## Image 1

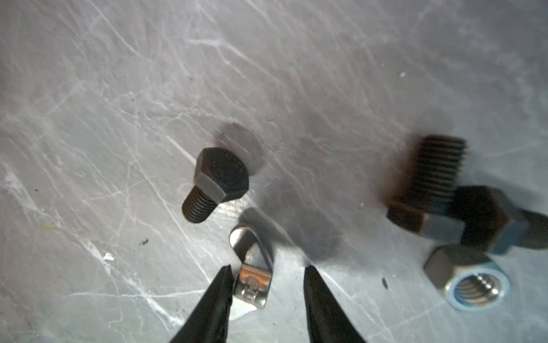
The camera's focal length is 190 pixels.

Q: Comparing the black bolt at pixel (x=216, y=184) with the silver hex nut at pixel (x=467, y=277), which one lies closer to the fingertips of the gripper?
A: The black bolt.
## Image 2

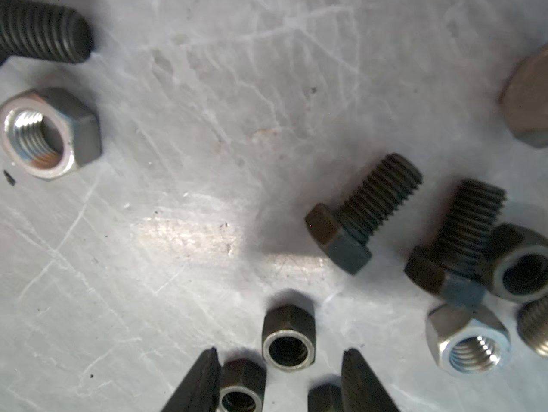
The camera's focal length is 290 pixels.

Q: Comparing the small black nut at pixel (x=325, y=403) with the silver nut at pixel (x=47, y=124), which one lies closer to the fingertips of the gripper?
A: The small black nut.
